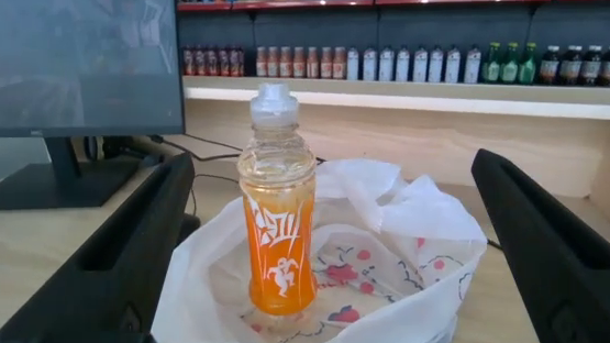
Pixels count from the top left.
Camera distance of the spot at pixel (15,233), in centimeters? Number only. 54.6
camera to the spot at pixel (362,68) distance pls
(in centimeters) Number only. 200.5
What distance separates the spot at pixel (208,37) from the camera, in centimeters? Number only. 223.2
